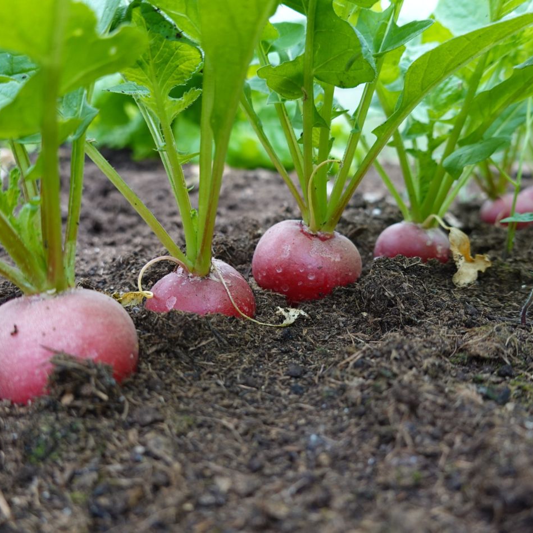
1. Report the depth value at the radish at [51, 335]. (Unit: m)
0.202
2. Which object, the withered leaf fragment at [465, 259] or the green leaf at [163, 65], has more distance to the camera?
withered leaf fragment
3. Work out how far the green leaf at [163, 65] is from the withered leaf fragment at [465, 259]. (Unit: m)
0.120
4. Tell me the distance from the viewpoint to the radish growing in soil at [304, 262]. (Unit: m)
0.257
5. Pixel [326, 72] closer than 0.1 m to the lens? Reply YES or NO.
NO
6. What's the camera depth reading for the green stem at [450, 145]? (Unit: m)
0.285
7. Please report the distance between the lens and pixel [447, 261]. (Unit: m)
0.291
